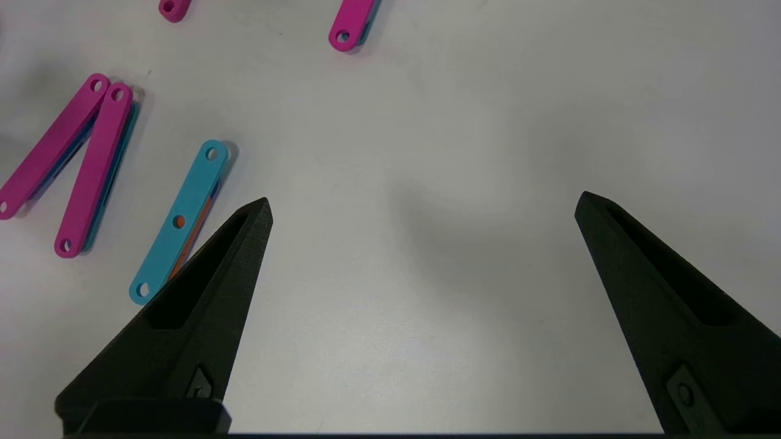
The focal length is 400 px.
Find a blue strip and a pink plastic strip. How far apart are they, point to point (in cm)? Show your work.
Blue strip: pixel (204, 174), depth ≈ 26.2 cm
Pink plastic strip: pixel (115, 108), depth ≈ 27.9 cm
Difference in the image plane ≈ 8.8 cm
Depth difference = 27.9 − 26.2 = 1.7 cm
Straight-line distance = √(difference in the image plane² + depth difference²) = √(8.8² + 1.7²) = 9.0 cm
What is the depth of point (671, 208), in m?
0.227
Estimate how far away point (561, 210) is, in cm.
23.6
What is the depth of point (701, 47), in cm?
23.6
